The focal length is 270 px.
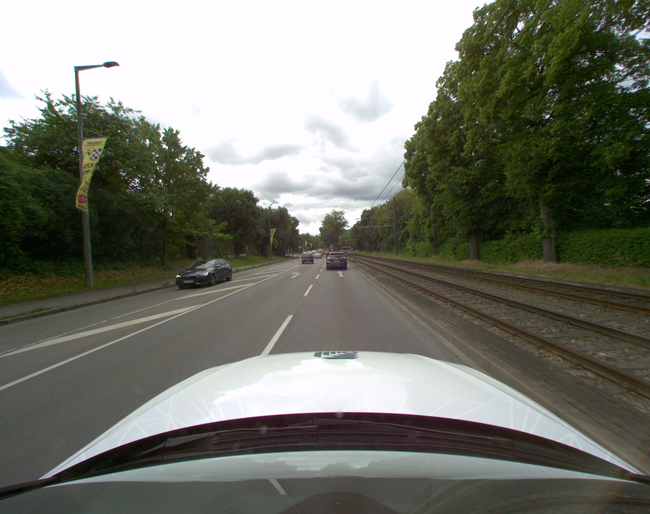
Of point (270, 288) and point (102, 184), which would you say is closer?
point (270, 288)

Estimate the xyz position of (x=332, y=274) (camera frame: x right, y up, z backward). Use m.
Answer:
(0.52, -1.14, -18.53)

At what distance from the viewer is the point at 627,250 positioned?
35.1 ft

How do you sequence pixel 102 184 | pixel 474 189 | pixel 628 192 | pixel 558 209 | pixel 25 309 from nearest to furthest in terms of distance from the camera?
pixel 25 309, pixel 628 192, pixel 558 209, pixel 102 184, pixel 474 189

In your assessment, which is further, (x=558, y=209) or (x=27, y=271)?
(x=558, y=209)

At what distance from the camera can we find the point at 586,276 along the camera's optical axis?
414 inches

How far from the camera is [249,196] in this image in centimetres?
4654

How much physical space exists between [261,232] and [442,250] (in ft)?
100

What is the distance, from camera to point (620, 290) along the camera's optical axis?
830 centimetres

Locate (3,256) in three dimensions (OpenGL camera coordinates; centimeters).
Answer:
(-1319, 2, -1141)

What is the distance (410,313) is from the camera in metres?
6.52

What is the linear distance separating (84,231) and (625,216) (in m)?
25.7

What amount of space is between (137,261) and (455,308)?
22.5m

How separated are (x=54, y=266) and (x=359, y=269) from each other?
17.9 metres

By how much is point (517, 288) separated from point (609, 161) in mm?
6421

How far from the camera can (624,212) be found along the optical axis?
12.1m

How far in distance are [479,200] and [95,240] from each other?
25.1 metres

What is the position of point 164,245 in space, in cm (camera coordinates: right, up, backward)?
(-1358, 99, -2311)

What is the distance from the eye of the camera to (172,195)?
862 inches

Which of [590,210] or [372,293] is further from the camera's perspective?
[590,210]

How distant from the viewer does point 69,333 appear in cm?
613

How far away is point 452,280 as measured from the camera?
13.2m

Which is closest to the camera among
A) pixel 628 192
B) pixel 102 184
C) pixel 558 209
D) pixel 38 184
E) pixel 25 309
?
pixel 25 309
